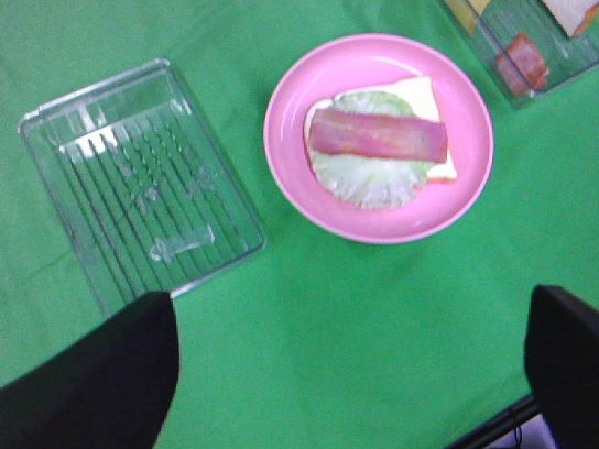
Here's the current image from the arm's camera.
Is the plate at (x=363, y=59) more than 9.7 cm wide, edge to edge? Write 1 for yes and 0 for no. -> 1
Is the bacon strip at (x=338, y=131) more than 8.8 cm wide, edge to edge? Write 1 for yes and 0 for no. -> 0
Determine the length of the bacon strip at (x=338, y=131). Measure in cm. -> 12.5 cm.
